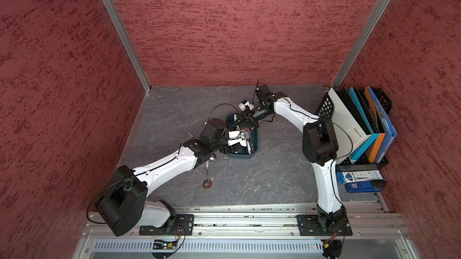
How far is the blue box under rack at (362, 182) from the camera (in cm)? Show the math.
True size ~ 9.0 cm
Edges: (362, 171), (363, 192)
Apparent size = sqrt((363 - 362)**2 + (192 - 171)**2) = 21 px
Focal length ~ 190 px
Depth = focal length * true size / apparent size = 190 * 9.0 / 21 = 81.4 cm
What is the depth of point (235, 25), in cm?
94.3
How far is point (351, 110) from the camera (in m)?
0.733
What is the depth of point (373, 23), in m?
0.914
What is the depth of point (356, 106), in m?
0.744
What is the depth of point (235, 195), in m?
0.829
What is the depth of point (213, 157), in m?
0.935
